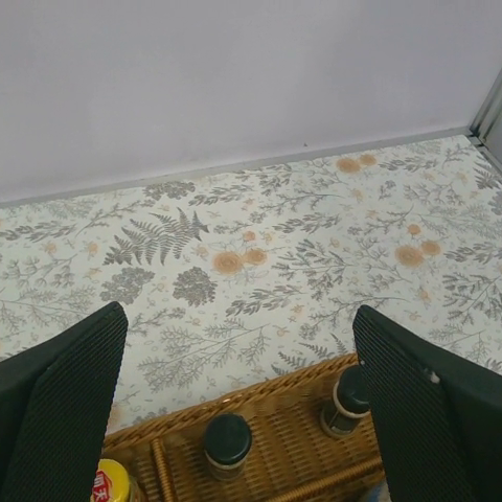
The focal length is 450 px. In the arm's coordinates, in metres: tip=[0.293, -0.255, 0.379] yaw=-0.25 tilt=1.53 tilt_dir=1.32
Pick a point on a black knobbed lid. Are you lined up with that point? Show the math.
Black knobbed lid: at (225, 438)
Where the gripper would land if lowered straight down: below the picture
Offset right in the picture ≈ -0.002 m
Offset up in the picture ≈ 0.032 m
Picture right, in the arm's axes = (cos(yaw), sin(yaw)) = (cos(-0.25), sin(-0.25)) = (0.969, -0.247)
Picture up, in the arm's axes = (-sin(yaw), cos(yaw)) = (0.247, 0.969)
Move = offset right × picture right + offset up × picture up = -0.002 × (0.969, -0.247) + 0.032 × (0.247, 0.969) = (0.006, 0.032) m
New position = tip + move = (0.293, -0.255) + (0.006, 0.032) = (0.299, -0.223) m
Distance to move = √(0.006² + 0.032²) = 0.033 m
Lined up (within 0.02 m)? 0.033 ≥ 0.02, so no
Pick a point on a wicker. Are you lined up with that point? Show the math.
Wicker: at (305, 465)
Where the gripper would land if lowered straight down: below the picture
Offset right in the picture ≈ 0.083 m
Offset up in the picture ≈ 0.036 m
Picture right, in the arm's axes = (cos(yaw), sin(yaw)) = (cos(-0.25), sin(-0.25)) = (0.969, -0.247)
Picture up, in the arm's axes = (-sin(yaw), cos(yaw)) = (0.247, 0.969)
Move = offset right × picture right + offset up × picture up = 0.083 × (0.969, -0.247) + 0.036 × (0.247, 0.969) = (0.089, 0.014) m
New position = tip + move = (0.293, -0.255) + (0.089, 0.014) = (0.382, -0.241) m
Distance to move = √(0.089² + 0.014²) = 0.090 m
Lined up (within 0.02 m)? 0.090 ≥ 0.02, so no
